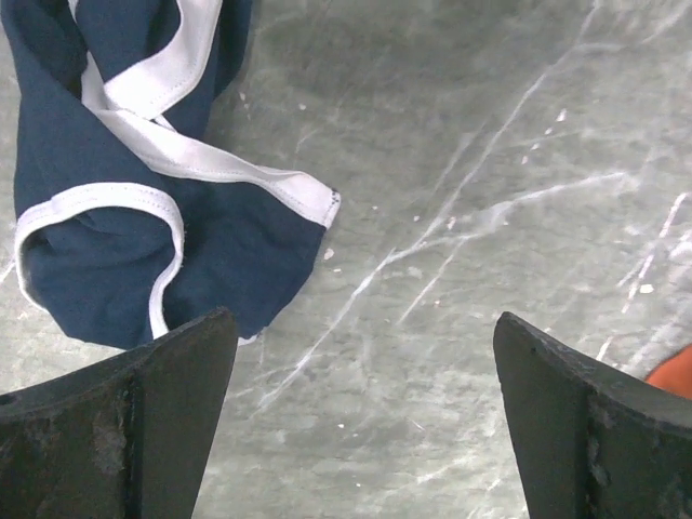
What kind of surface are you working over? A grey, marble-look surface with white veins
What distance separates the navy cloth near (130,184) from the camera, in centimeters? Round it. 15 cm from the camera.
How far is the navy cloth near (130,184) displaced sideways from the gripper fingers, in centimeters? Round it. Should be 8 cm to the left.
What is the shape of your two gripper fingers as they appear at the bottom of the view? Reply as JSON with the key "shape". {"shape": "tapered, narrowing to a blunt point"}
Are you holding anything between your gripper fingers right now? No, they're open and empty.
